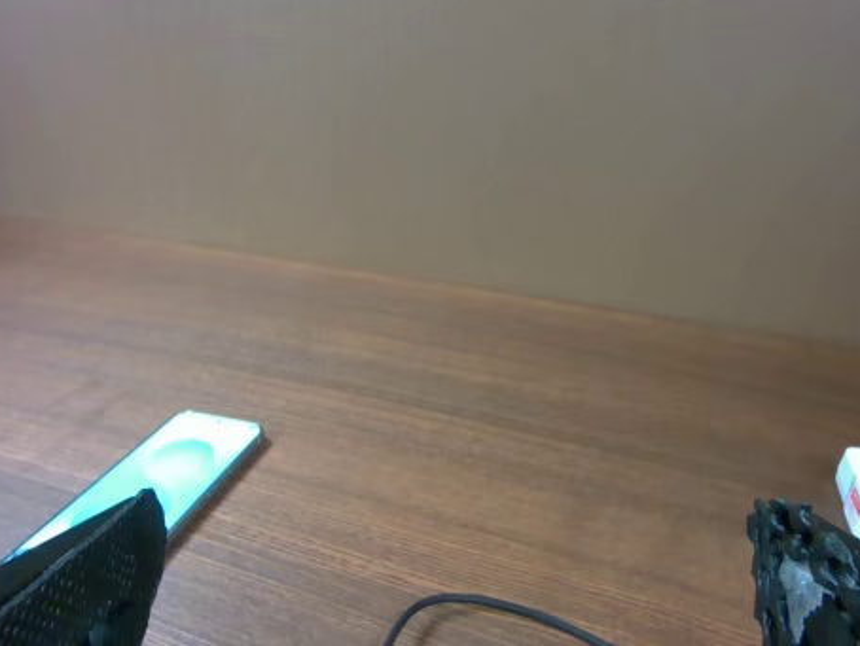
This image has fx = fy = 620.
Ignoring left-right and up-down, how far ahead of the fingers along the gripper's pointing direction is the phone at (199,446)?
approx. 9.7 inches
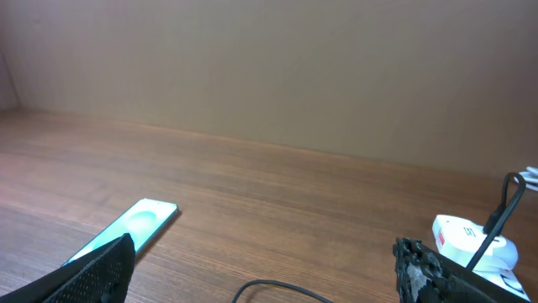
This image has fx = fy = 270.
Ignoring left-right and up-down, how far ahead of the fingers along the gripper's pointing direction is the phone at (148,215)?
approx. 9.6 inches
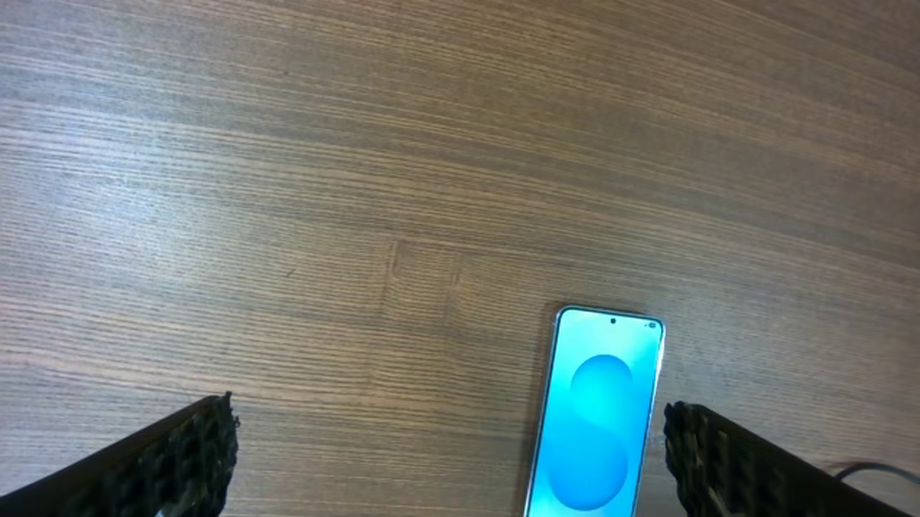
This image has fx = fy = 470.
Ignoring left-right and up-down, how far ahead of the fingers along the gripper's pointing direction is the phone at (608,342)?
approx. 6.2 inches
